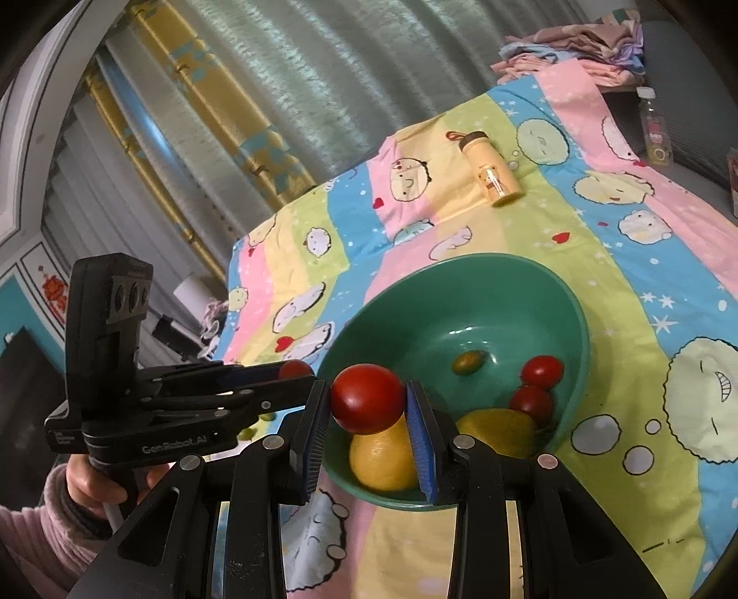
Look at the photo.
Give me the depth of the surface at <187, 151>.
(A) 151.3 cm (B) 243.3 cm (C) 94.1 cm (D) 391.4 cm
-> C
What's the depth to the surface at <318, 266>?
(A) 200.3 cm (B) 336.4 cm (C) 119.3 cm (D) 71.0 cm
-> D
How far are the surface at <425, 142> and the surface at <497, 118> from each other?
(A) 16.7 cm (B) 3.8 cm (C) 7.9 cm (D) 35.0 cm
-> A
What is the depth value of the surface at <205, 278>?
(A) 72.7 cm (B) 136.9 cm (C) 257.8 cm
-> B
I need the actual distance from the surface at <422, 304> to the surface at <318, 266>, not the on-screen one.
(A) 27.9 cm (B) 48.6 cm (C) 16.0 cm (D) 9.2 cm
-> B
